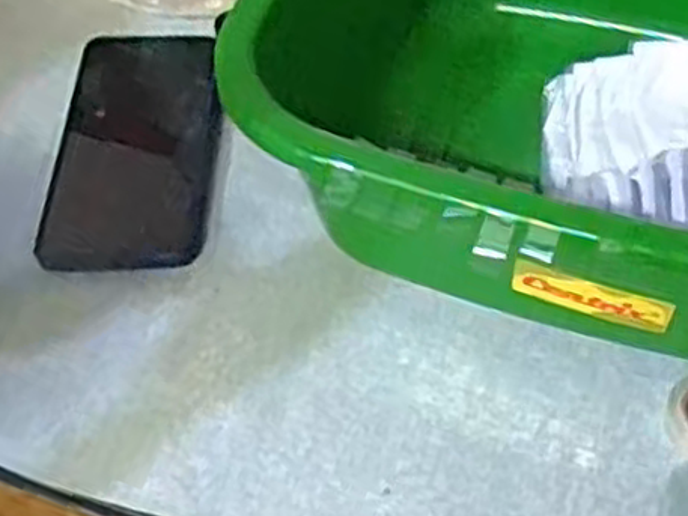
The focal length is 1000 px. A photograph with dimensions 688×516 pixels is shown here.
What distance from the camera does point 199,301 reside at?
0.520 meters

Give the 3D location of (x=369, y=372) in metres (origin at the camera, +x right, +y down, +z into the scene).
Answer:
(0.013, 0.055, 0.483)

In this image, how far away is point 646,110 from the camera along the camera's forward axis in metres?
0.484

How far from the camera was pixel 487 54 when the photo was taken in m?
0.600

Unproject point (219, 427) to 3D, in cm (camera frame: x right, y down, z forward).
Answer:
(-5.5, 7.8, 47.1)

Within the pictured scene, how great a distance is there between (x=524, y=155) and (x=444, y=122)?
2.14 inches

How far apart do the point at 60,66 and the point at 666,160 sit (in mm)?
356

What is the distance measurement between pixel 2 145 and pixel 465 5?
0.898 ft

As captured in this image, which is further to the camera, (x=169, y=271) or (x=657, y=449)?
(x=169, y=271)

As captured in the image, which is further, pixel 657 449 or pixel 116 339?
pixel 116 339

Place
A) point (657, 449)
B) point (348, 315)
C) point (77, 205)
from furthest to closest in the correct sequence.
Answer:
point (77, 205) > point (348, 315) > point (657, 449)

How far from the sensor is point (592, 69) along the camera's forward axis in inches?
20.26

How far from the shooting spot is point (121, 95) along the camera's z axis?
2.032 ft

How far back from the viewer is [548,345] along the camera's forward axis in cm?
48.1

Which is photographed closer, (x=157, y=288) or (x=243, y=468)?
(x=243, y=468)

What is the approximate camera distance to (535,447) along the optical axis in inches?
17.68

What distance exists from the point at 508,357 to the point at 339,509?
0.109m

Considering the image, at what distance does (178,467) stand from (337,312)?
0.351 feet

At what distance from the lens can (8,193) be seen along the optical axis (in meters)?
0.576

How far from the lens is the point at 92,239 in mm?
549

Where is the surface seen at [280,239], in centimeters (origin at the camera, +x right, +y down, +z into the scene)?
(-3.2, -0.9, 53.8)

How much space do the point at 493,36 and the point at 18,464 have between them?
0.349 metres

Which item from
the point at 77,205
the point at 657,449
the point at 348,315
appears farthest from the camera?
the point at 77,205
